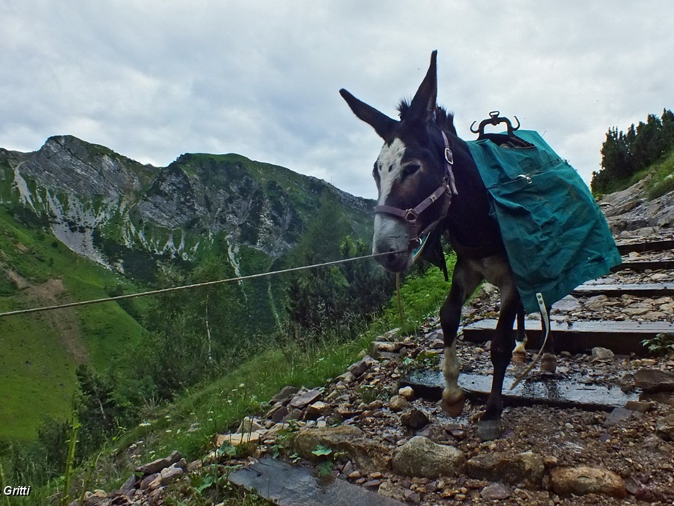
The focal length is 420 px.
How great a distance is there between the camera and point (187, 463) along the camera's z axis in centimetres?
408

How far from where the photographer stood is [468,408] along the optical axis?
390 centimetres

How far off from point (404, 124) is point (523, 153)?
4.82ft

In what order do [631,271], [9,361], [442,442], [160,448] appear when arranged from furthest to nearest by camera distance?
[9,361]
[631,271]
[160,448]
[442,442]

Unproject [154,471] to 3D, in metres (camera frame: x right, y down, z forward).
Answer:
(-1.72, 2.05, 4.14)

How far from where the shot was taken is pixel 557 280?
11.6ft

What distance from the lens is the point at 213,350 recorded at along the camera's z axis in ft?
123

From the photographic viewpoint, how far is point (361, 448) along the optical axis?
10.7 feet

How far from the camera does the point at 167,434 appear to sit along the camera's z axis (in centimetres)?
737

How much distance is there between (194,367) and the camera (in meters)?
33.1

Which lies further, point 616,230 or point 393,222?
point 616,230

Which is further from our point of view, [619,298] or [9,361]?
[9,361]

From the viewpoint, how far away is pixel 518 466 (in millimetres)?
2692

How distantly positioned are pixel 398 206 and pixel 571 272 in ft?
5.59

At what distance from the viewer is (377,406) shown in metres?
4.30

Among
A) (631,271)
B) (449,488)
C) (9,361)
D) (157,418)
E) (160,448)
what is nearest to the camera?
(449,488)

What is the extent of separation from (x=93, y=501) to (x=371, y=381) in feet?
9.39

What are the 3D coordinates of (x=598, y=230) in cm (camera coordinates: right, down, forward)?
(248, -22, 396)

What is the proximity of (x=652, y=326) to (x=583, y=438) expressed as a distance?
238 centimetres

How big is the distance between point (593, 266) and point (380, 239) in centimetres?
206

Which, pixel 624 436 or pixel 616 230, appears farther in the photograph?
pixel 616 230

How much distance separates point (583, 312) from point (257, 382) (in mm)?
5017

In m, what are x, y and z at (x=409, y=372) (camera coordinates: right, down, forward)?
(0.81, 1.33, 4.83)
